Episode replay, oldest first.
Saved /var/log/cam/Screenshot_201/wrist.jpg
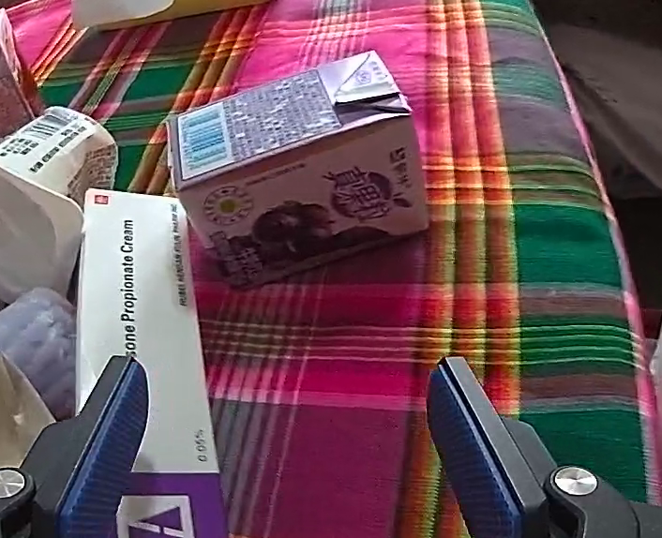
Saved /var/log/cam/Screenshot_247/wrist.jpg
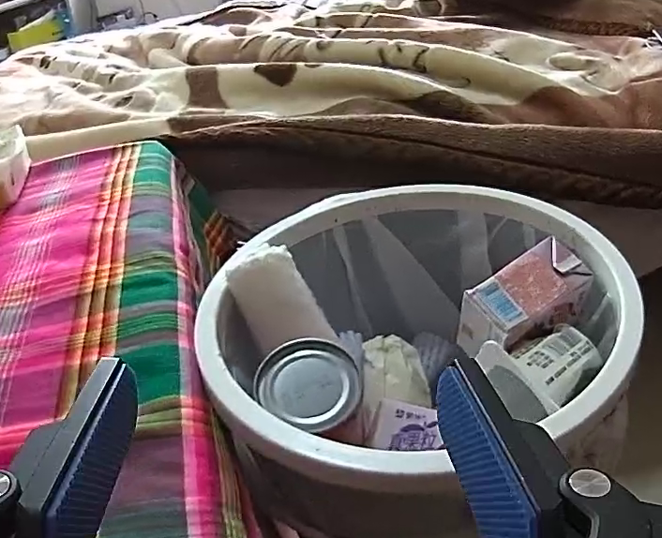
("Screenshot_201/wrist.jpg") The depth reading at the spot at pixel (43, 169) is 173 mm.
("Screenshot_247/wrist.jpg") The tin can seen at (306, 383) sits 268 mm from the camera.
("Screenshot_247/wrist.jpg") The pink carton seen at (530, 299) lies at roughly 295 mm from the camera.
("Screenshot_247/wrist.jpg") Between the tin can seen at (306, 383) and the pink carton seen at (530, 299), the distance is 125 mm.
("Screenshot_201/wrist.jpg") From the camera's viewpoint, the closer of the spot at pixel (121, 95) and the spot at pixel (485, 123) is the spot at pixel (485, 123).
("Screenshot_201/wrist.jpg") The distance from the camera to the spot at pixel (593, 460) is 136 mm.
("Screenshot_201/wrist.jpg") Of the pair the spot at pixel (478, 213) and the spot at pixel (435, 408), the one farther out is the spot at pixel (478, 213).
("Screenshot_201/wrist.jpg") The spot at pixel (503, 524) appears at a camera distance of 77 mm.
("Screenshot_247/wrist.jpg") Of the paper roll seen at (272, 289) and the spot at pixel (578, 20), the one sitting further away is the spot at pixel (578, 20).
